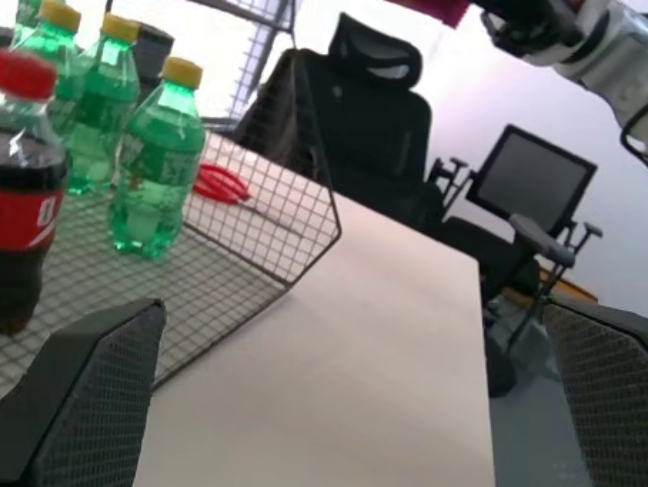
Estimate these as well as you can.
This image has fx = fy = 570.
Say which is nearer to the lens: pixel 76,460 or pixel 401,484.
Pixel 76,460.
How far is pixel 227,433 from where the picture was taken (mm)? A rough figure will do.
319 mm.
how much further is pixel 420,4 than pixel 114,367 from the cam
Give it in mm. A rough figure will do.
293 mm.
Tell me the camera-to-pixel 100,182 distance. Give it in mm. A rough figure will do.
508 mm.
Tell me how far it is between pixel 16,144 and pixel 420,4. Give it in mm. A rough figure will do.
259 mm.
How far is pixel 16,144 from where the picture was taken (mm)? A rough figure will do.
265 mm.
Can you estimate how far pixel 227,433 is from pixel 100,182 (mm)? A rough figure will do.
293 mm.
